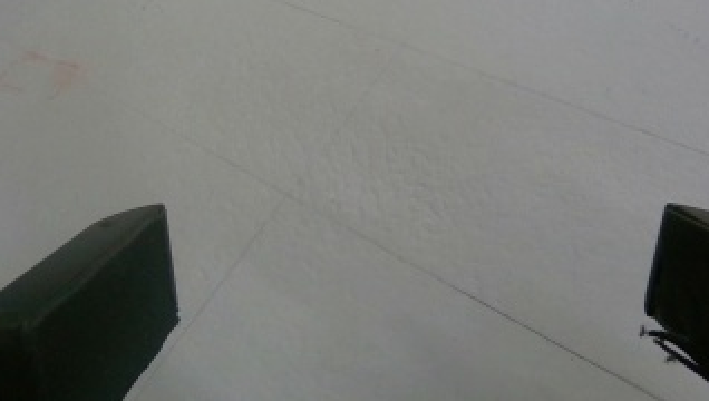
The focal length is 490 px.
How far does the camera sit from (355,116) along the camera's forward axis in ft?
0.709

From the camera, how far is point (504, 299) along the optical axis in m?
0.169

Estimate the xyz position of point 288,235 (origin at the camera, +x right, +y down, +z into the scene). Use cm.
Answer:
(-2.6, 1.4, 19.5)

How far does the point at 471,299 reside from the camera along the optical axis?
0.562ft

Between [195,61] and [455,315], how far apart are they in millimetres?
181

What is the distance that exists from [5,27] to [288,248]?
0.238 m

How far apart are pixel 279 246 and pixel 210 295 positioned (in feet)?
0.106

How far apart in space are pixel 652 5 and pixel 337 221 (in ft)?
0.579

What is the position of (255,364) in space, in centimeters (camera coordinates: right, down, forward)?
(-3.5, 5.8, 17.4)

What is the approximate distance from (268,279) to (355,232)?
0.038 m

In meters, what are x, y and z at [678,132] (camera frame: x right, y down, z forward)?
(0.128, -0.027, 0.187)

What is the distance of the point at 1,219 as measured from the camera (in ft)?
0.732

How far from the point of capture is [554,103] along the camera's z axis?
7.97 inches

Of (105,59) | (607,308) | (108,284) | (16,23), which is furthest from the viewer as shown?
(16,23)

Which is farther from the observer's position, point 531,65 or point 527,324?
point 531,65

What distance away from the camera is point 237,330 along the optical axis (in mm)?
181

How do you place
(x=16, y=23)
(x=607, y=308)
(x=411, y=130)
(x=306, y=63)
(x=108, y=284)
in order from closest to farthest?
1. (x=108, y=284)
2. (x=607, y=308)
3. (x=411, y=130)
4. (x=306, y=63)
5. (x=16, y=23)

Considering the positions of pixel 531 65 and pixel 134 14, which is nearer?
pixel 531 65

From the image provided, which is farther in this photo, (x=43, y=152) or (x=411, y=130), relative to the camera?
(x=43, y=152)

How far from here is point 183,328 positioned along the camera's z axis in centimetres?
18.4

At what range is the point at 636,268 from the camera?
167mm

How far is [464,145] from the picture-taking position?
20.0cm

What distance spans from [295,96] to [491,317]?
0.430 feet
